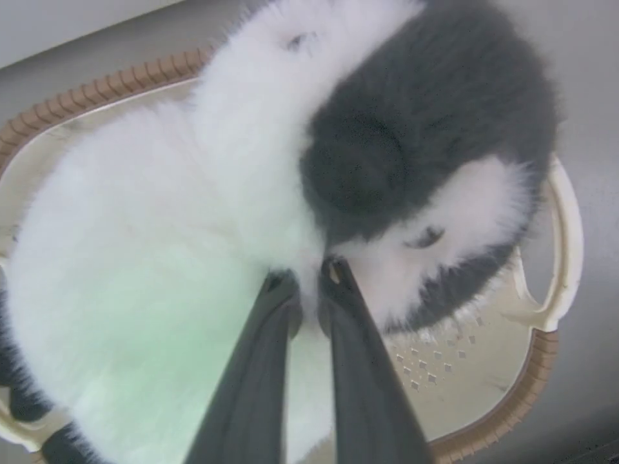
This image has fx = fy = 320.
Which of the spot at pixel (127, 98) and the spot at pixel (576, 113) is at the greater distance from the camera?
The spot at pixel (576, 113).

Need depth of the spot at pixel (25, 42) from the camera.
250 millimeters.

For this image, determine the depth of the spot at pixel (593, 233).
310 millimeters.

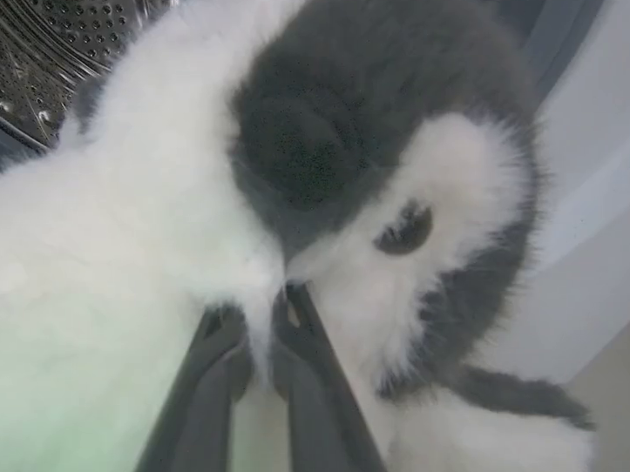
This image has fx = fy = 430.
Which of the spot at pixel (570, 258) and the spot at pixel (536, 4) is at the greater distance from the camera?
The spot at pixel (570, 258).

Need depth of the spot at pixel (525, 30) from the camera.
187 millimeters.

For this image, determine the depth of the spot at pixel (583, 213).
248 millimeters.

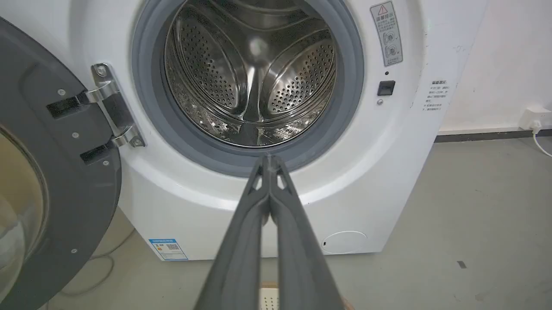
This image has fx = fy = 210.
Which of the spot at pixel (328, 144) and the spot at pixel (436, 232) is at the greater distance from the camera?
The spot at pixel (436, 232).

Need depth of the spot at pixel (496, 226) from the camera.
614 millimeters.

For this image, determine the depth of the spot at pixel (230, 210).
449 millimeters.

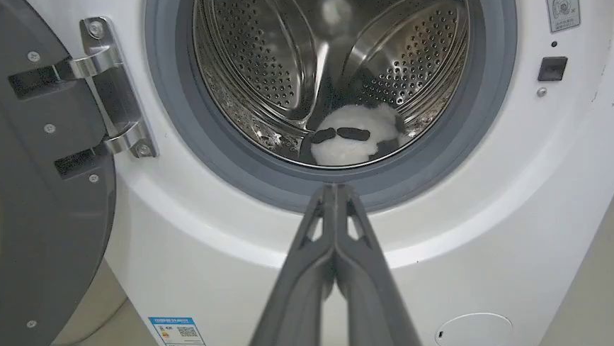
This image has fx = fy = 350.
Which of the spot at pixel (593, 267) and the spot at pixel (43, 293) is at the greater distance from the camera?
The spot at pixel (593, 267).

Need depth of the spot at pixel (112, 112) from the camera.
366 millimeters.

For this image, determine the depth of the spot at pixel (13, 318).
332 millimeters.

